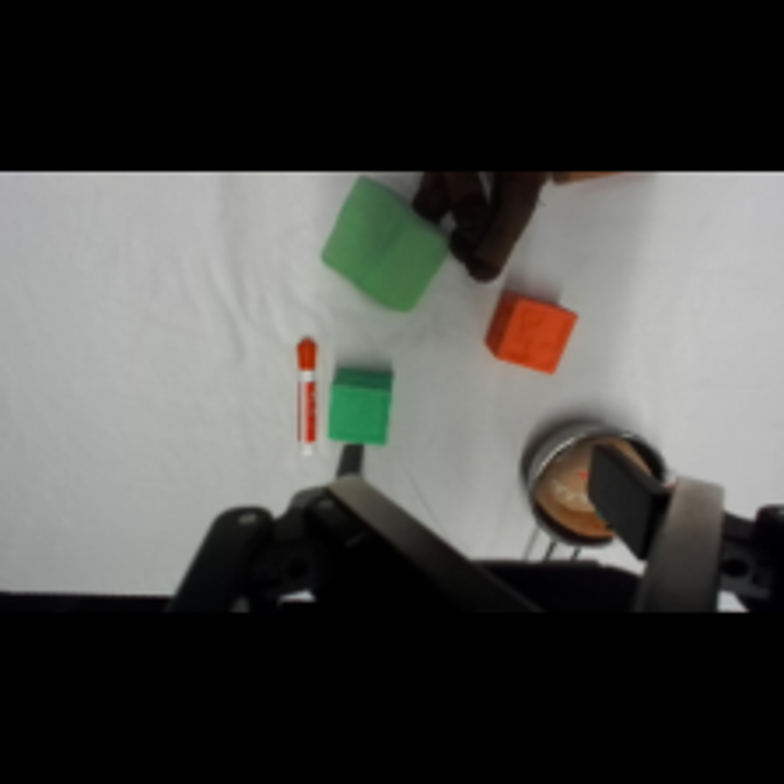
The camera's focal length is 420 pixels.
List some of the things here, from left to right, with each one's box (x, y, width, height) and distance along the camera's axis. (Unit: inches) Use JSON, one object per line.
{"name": "red marker", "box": [298, 340, 20, 115], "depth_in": 16.2}
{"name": "green block", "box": [322, 178, 126, 134], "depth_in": 13.6}
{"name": "green block", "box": [329, 371, 63, 73], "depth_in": 15.4}
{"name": "dark brown plush toy", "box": [413, 172, 140, 112], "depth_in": 13.6}
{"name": "orange block", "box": [486, 290, 92, 84], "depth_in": 14.4}
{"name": "metal pot", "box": [522, 424, 146, 126], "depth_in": 16.4}

